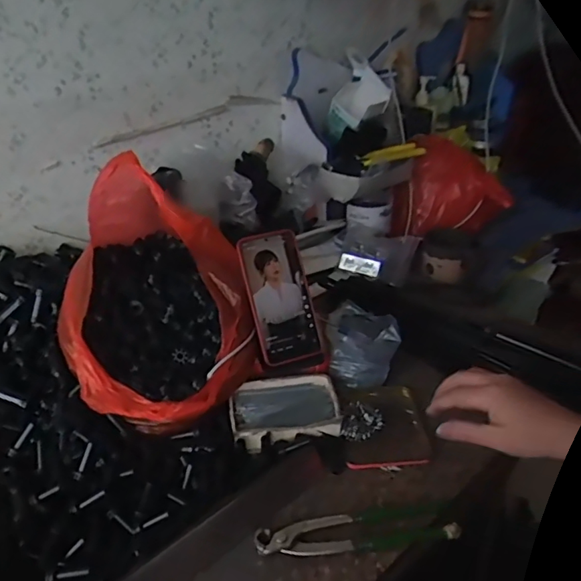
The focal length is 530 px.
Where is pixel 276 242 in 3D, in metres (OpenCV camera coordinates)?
(-0.018, -0.060, 0.667)

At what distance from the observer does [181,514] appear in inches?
21.31

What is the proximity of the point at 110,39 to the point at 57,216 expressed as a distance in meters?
0.28

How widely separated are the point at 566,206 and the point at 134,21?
40.39 inches

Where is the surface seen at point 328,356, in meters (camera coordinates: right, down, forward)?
(0.050, 0.086, 0.689)

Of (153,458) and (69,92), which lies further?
(69,92)

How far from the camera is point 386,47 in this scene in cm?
113.3

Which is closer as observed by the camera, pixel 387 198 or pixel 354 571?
pixel 354 571

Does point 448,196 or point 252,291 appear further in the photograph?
point 448,196

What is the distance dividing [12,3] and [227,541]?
708mm

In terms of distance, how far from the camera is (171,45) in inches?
33.27

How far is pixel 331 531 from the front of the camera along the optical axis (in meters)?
0.52

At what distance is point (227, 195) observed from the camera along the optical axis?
88.7 centimetres

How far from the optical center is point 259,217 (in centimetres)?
91.7

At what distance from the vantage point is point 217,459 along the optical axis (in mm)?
580

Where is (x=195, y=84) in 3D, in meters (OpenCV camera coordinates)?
(-0.162, -0.354, 0.904)

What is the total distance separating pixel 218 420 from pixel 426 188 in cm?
66.1

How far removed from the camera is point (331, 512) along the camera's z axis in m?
0.56

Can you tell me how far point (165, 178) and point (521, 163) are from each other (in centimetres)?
88.6

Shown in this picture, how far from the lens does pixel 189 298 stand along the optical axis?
0.65 meters

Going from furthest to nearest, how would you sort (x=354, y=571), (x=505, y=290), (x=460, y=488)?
(x=505, y=290)
(x=460, y=488)
(x=354, y=571)

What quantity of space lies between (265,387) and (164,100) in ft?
1.70

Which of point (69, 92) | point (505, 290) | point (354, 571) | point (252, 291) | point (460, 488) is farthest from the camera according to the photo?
point (505, 290)
